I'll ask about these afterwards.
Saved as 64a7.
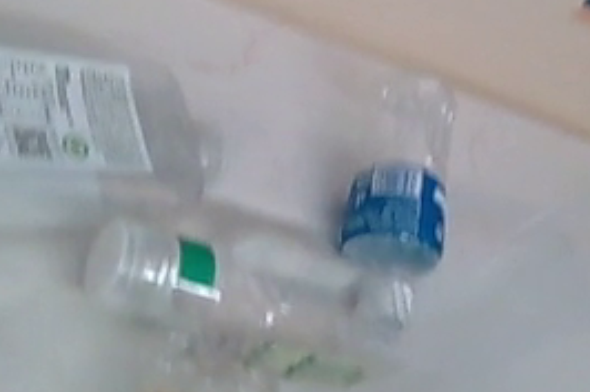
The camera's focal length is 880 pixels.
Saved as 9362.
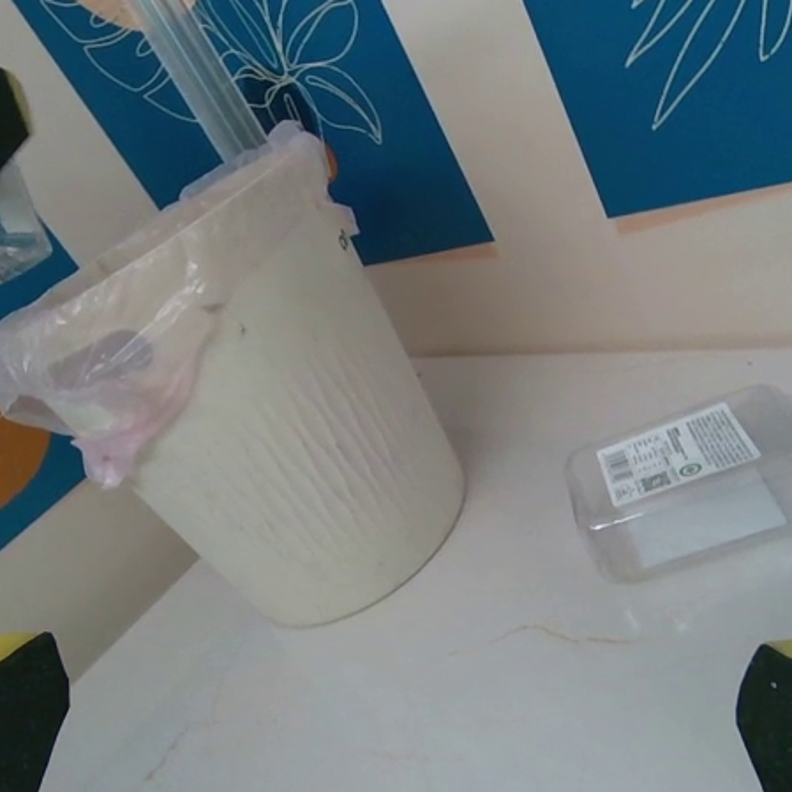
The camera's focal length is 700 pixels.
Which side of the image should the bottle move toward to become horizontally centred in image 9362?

left

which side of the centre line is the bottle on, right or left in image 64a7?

right

